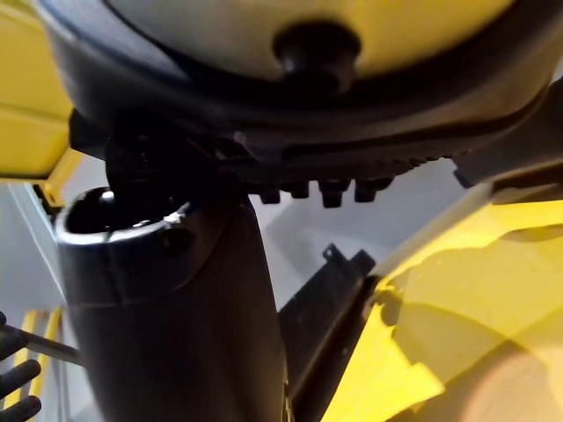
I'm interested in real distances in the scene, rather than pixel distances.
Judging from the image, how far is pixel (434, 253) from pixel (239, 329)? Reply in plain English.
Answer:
From pixel (434, 253) to pixel (239, 329) it is 93 millimetres.
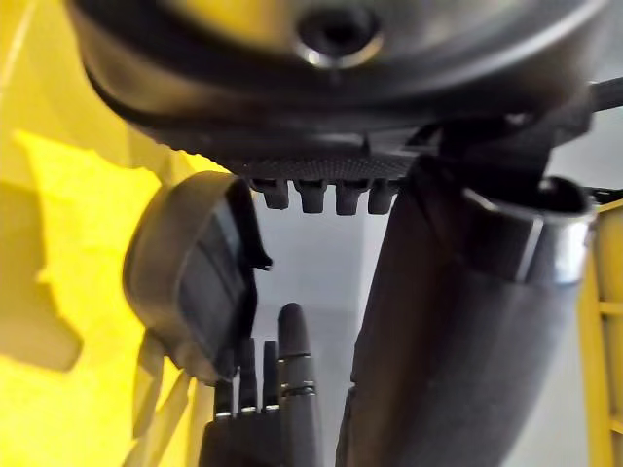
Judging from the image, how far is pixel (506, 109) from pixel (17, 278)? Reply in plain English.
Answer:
From pixel (506, 109) to pixel (17, 278) it is 147 millimetres.
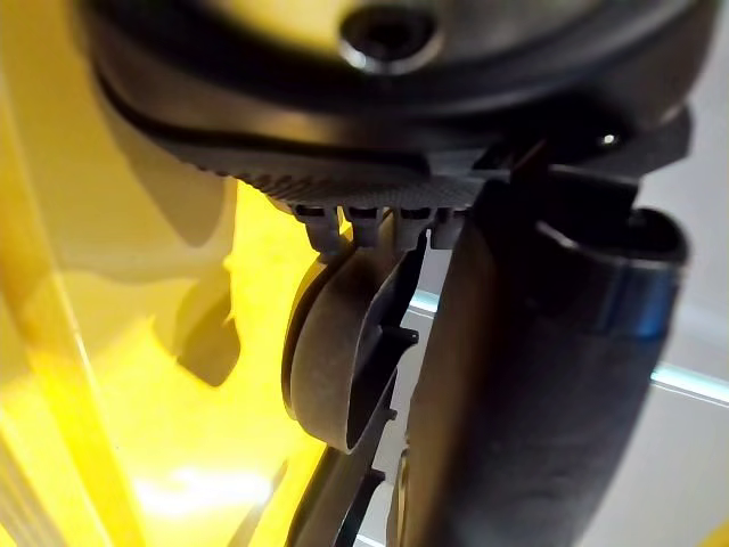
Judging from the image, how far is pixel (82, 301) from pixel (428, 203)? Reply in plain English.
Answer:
From pixel (82, 301) to pixel (428, 203) it is 76 millimetres.
